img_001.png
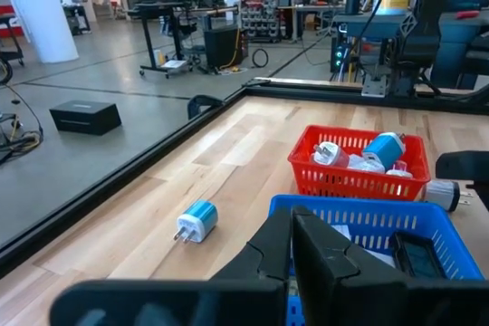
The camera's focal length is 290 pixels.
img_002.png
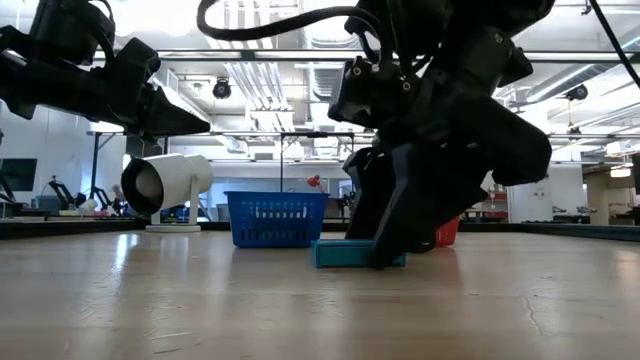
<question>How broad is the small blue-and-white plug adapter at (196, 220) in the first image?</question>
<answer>My estimate is 1.9 in.</answer>
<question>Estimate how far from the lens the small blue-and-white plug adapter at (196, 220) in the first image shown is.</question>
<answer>About 11.8 in from the camera.</answer>
